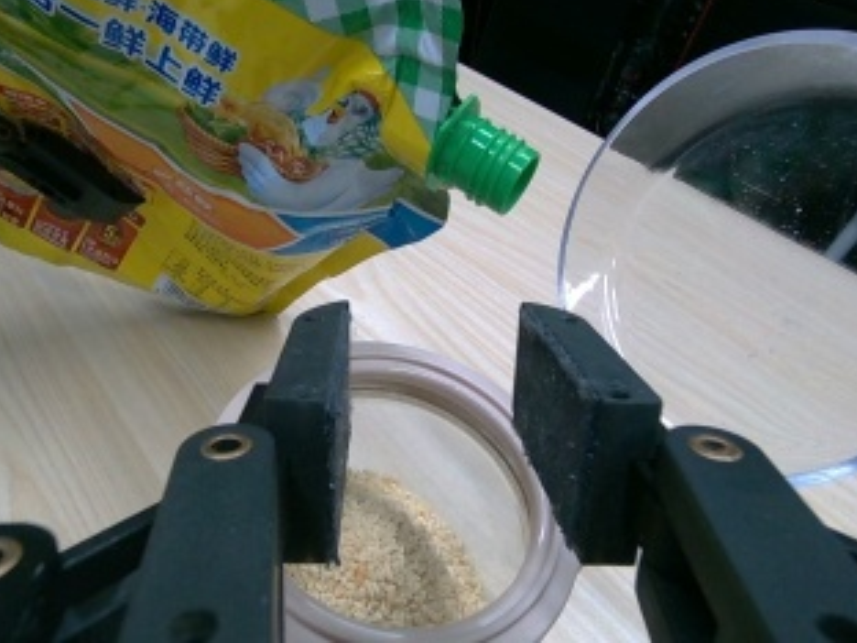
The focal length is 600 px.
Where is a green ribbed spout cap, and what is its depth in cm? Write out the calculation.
Position in the image: (484, 163)
Opposite edges: (440, 129), (519, 197)
Size in pixels = √((519 − 440)² + (197 − 129)²) = 104 px
Real size ≈ 2.2 cm
Distance from the camera = focal length × real size / size in pixels = 600 × 2.2 / 104 = 12.7 cm
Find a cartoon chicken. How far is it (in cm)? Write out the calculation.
Position in the image: (341, 130)
Opposite edges: (290, 84), (336, 210)
Size in pixels = √((336 − 290)² + (210 − 84)²) = 134 px
Real size ≈ 3.3 cm
Distance from the camera = focal length × real size / size in pixels = 600 × 3.3 / 134 = 14.8 cm
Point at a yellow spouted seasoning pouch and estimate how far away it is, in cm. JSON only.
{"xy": [256, 97], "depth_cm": 13.9}
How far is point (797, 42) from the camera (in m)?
0.099
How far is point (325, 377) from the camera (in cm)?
8.1
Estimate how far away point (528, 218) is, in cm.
41.6
